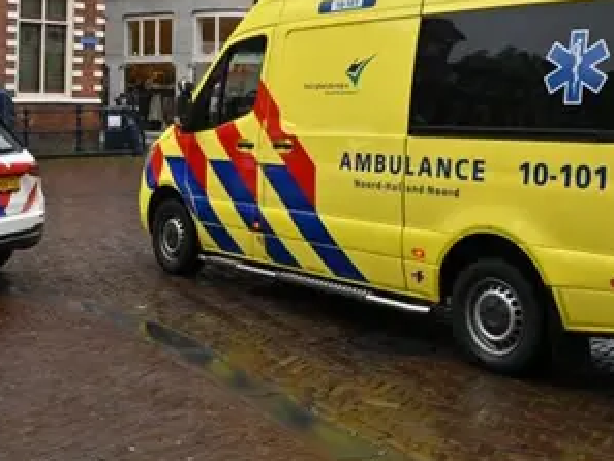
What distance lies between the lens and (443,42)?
6566 mm

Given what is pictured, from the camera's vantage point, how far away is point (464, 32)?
6.44 metres

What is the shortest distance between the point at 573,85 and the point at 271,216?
9.33 feet

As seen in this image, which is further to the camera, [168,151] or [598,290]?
[168,151]

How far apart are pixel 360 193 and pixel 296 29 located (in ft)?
4.73

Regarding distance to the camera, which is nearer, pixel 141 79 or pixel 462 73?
pixel 462 73

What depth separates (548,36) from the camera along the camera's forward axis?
5.99 m

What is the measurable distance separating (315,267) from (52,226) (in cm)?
550

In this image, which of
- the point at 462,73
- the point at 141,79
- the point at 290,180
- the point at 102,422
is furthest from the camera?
the point at 141,79

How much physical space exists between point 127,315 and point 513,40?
3.45 metres

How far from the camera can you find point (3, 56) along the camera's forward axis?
24.6 m

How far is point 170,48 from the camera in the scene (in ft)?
112

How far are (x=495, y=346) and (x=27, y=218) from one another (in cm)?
400

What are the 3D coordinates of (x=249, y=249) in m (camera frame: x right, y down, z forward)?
(-0.48, 0.15, 8.32)

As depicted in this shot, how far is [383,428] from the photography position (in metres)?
5.46

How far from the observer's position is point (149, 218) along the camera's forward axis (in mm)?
9504

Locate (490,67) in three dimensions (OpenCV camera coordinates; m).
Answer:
(1.08, -0.98, 6.27)

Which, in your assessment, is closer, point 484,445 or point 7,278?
point 484,445

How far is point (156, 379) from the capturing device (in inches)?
237

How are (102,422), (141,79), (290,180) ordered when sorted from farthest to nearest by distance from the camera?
(141,79), (290,180), (102,422)

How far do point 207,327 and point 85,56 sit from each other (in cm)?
2048

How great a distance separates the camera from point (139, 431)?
201 inches

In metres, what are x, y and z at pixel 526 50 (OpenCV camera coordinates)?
(1.25, -1.05, 6.10)
